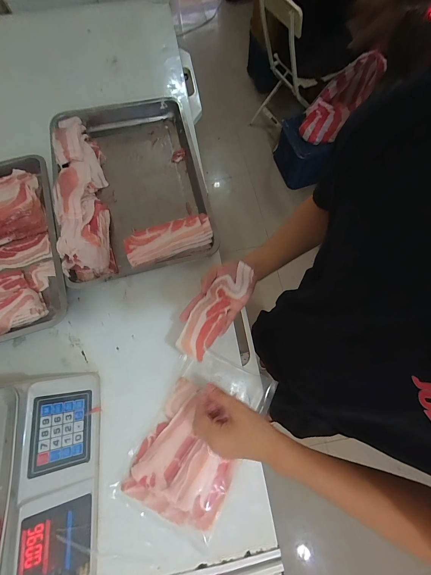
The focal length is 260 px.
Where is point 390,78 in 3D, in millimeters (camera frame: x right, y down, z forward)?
(977, -1167, 1444)

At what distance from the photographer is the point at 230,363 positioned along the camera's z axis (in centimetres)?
53.1

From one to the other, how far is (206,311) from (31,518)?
408 mm

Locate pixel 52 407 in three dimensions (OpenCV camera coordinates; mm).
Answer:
(-282, 207, 446)

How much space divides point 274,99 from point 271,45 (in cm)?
31.3

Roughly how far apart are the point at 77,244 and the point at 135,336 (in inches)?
8.66

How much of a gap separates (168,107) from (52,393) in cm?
71.8

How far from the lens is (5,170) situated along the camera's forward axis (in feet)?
1.992

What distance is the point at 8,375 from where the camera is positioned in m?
0.518

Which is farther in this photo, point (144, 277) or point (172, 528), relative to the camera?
point (144, 277)

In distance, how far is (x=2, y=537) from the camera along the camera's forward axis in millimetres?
359

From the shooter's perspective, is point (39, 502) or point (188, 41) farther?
point (188, 41)

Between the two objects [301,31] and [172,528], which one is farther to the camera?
[301,31]

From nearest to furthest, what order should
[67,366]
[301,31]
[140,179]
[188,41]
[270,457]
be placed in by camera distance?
[270,457]
[67,366]
[140,179]
[301,31]
[188,41]

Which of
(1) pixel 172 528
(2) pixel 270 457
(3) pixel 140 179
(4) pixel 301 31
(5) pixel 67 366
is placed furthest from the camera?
(4) pixel 301 31

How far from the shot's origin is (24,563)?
0.370 metres

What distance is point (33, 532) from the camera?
1.263 feet

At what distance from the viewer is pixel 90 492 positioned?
442mm

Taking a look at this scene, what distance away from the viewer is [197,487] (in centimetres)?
43.9

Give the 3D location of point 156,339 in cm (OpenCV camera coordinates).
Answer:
(-12.5, 11.1, 54.6)

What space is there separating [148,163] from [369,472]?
0.770m

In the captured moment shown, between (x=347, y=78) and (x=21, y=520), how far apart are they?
1951 mm

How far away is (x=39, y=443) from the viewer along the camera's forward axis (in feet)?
1.387
